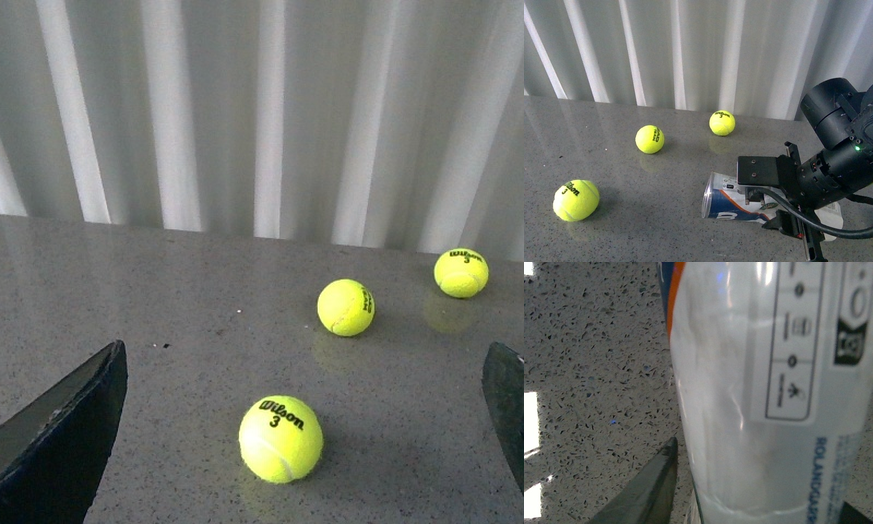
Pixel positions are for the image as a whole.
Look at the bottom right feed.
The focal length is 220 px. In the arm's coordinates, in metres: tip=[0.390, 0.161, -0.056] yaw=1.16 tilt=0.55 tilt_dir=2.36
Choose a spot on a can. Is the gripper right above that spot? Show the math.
Can: pixel (753, 398)
Where the gripper would land: (700, 431)
Offset right in the picture ≈ -0.005 m, ignoring height (the point only appears right of the landing spot because of the viewpoint)
Offset up in the picture ≈ 0.023 m
Picture right, in the arm's axes = (cos(yaw), sin(yaw)) = (cos(1.16), sin(1.16)) = (0.399, 0.917)
Picture up, in the arm's axes = (-sin(yaw), cos(yaw)) = (-0.917, 0.399)
Move = offset right · picture right + offset up · picture up = -0.005 · (0.399, 0.917) + 0.023 · (-0.917, 0.399) = (-0.023, 0.005) m
New position = tip + move = (0.390, 0.161) + (-0.023, 0.005) = (0.367, 0.166) m
Distance to move = √((-0.023)² + 0.005²) = 0.024 m
Lined up (within 0.02 m)? 0.024 ≥ 0.02, so no
